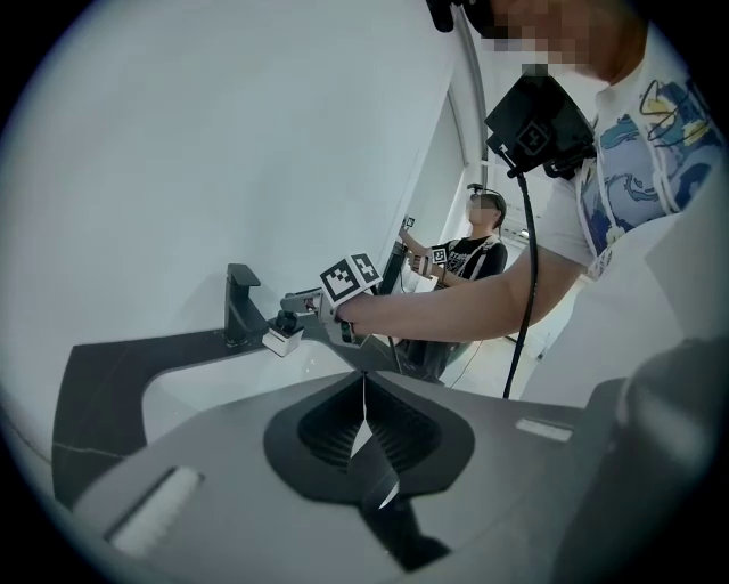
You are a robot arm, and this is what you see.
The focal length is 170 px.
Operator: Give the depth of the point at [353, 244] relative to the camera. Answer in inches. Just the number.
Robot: 24.4
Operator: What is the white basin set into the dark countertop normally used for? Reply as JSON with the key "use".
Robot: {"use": "holding and draining water for washing"}
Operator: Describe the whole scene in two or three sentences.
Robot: In a room with plain white walls, a person in a white top with a blue patterned section stretches an arm over a white sink in a dark counter. Behind them, someone in a black T-shirt and headgear is also using marker-covered equipment. A dark gripper takes up the bottom of the view.
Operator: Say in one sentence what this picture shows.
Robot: A fisheye view shows a person reaching over a sink with a device carrying black-and-white square markers, while another person with similar gear is in the background.
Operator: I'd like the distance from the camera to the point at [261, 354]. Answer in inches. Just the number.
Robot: 14.3
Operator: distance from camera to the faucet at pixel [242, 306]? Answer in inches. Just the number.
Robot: 11.4
